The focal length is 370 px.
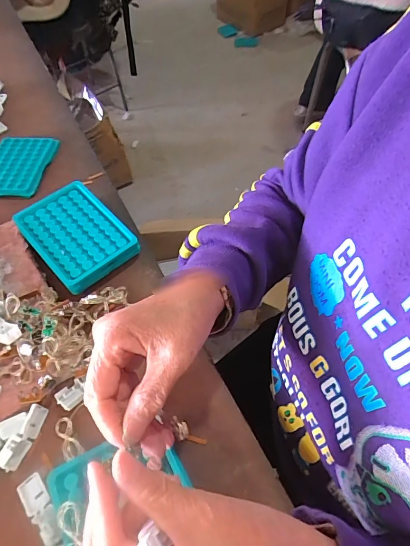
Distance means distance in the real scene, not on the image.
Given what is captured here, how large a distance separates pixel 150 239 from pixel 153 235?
0.050 ft

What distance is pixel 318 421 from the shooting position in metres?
0.295

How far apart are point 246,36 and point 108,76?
1032 mm

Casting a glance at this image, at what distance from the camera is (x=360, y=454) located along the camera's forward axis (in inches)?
9.56

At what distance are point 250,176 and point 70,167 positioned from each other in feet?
3.893

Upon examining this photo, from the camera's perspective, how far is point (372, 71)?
0.240 metres

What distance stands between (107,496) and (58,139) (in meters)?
0.557

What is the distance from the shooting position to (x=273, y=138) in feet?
5.714

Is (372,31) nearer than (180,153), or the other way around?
(372,31)

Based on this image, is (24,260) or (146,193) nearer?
(24,260)

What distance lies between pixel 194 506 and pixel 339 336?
146 millimetres

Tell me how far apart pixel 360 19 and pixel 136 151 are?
1021 mm

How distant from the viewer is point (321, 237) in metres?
0.285

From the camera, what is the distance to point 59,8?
140.0 centimetres

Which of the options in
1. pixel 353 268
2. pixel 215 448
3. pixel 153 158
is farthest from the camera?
pixel 153 158

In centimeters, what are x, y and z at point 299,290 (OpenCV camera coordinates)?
(8.1, 1.5, 31.3)

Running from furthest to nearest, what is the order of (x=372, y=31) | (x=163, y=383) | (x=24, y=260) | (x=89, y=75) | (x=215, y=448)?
(x=89, y=75), (x=372, y=31), (x=24, y=260), (x=215, y=448), (x=163, y=383)

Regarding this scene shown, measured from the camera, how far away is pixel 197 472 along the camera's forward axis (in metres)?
0.314

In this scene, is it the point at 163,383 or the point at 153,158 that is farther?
the point at 153,158

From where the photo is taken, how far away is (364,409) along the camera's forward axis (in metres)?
0.242

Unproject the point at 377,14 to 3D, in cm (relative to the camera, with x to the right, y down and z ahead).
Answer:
(56.7, -84.8, 119.8)

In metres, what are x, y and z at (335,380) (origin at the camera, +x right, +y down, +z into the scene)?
(0.099, 0.082, 0.277)

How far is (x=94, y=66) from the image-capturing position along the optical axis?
208.7cm
